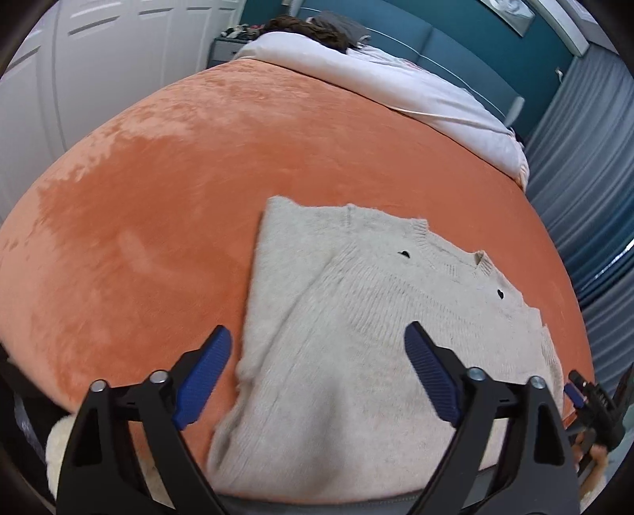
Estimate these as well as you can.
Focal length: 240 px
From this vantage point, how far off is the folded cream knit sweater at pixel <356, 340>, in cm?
About 19.3 cm

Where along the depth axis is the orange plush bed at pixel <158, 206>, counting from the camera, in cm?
About 21.6 cm

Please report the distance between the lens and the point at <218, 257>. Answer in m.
About 0.213 m

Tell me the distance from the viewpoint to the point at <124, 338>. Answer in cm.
About 14.0 cm

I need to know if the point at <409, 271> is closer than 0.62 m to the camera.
Yes

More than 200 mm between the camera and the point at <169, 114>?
Yes

